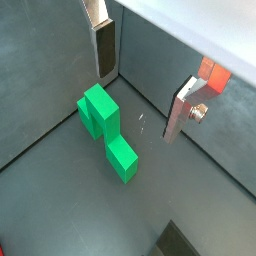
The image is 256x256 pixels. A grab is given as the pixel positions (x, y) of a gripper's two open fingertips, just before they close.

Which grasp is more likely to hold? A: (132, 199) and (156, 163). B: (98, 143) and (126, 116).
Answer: B

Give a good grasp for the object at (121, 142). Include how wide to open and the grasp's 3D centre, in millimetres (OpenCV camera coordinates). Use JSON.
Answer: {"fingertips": [[89, 135], [118, 104]], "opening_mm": 73, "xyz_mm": [-36, -14, 283]}

